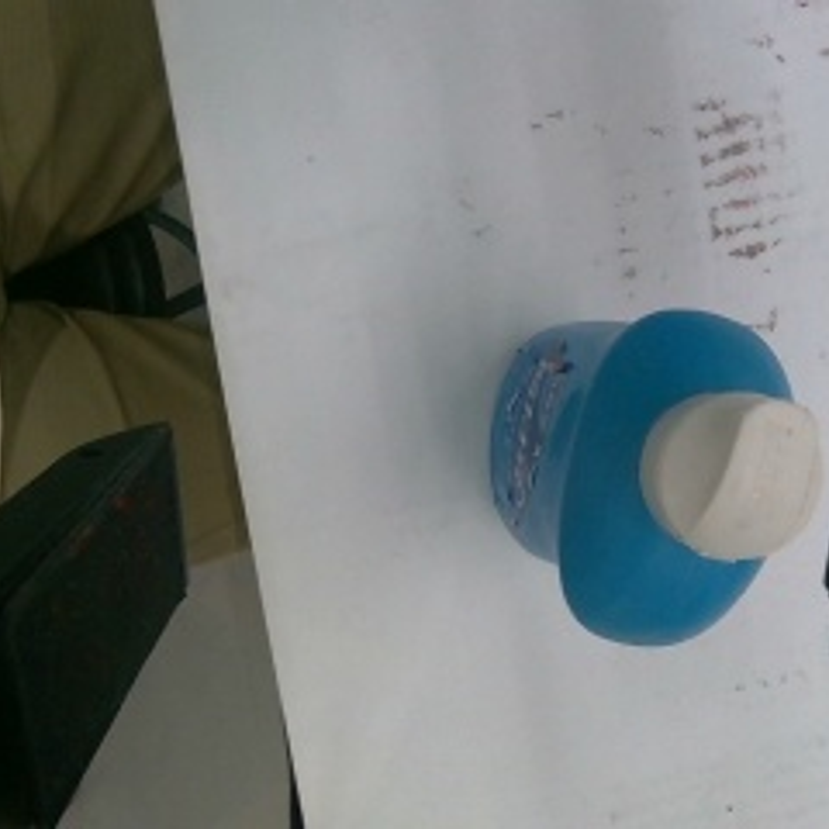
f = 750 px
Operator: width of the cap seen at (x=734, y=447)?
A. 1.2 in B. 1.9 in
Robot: A
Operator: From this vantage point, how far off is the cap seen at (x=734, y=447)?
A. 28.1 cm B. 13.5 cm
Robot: B
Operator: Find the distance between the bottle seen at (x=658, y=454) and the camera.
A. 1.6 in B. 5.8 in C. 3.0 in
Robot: B
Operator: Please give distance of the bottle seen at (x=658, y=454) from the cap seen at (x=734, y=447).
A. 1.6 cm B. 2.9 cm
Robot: A
